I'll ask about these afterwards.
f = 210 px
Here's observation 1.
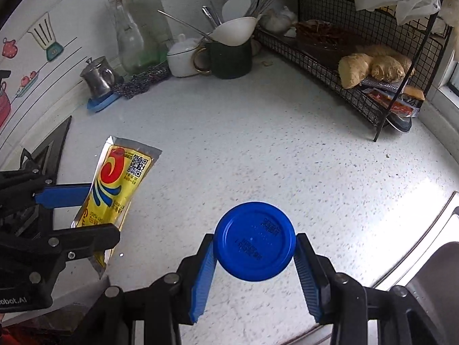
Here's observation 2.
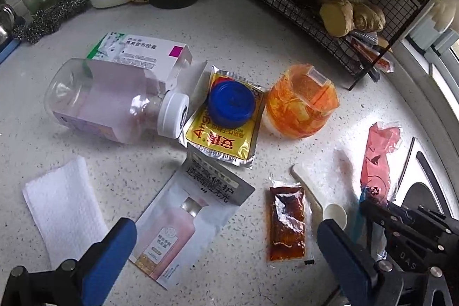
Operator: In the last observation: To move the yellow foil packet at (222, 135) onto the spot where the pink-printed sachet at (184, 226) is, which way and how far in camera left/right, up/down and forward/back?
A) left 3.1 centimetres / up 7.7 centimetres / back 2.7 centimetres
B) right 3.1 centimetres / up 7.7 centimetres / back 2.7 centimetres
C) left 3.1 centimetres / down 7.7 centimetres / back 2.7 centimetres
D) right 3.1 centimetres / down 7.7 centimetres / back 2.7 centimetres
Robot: C
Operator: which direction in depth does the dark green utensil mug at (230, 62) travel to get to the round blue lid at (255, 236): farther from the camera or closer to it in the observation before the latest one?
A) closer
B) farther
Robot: A
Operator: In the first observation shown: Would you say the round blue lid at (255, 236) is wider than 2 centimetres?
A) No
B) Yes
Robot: B
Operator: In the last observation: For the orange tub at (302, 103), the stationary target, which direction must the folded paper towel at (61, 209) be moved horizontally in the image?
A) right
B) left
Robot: A
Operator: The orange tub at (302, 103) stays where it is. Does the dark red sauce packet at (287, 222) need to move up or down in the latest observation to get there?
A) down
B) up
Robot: B
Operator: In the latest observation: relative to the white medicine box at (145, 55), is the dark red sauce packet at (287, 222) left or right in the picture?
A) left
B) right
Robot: B
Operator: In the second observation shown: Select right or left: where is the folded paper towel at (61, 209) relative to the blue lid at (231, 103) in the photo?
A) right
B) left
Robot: B
